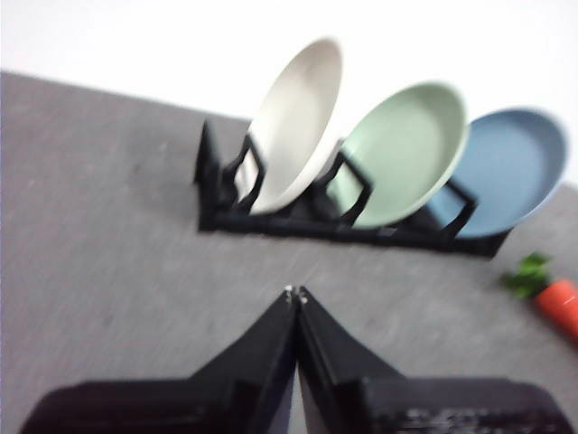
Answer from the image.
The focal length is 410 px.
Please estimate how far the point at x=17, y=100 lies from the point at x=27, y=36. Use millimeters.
131
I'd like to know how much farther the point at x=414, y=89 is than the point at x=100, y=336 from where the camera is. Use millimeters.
233
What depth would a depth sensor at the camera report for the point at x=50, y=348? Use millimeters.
265
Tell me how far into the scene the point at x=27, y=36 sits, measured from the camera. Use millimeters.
624
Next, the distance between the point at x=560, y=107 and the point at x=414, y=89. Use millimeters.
666
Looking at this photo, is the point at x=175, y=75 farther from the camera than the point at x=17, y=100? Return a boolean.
true
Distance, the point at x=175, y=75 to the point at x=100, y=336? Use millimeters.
545
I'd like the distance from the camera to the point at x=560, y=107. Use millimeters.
971
